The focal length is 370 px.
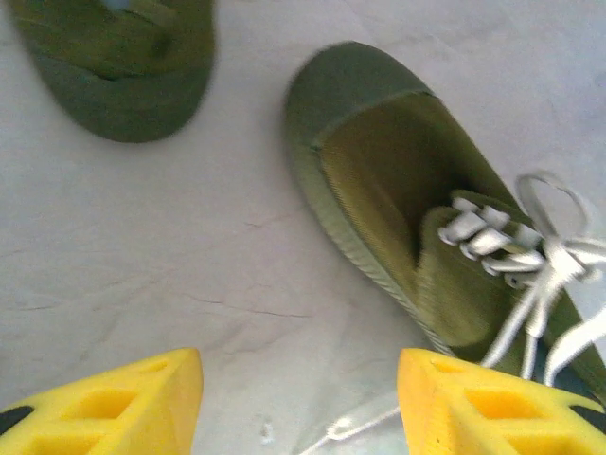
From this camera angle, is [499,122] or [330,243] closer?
[330,243]

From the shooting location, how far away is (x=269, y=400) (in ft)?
0.543

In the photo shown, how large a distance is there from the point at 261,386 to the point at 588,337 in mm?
137

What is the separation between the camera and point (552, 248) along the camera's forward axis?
147mm

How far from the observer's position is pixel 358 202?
15.8cm

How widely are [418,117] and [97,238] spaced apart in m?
0.158

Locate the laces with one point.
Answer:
(547, 270)

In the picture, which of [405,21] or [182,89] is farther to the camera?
[405,21]

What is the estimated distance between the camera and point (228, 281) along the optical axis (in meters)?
0.170

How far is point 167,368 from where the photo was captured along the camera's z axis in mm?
79

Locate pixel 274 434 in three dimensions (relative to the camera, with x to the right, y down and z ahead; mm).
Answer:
(-10, 91, 163)

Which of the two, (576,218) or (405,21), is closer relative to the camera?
(405,21)

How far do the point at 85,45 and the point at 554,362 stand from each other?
21.1 cm

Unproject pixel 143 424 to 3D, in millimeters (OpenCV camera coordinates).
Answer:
(-26, 33, 62)

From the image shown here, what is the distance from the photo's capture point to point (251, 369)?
16.5cm

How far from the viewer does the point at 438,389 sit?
70 millimetres

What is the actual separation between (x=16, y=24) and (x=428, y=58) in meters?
0.235

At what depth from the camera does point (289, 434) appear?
166 mm
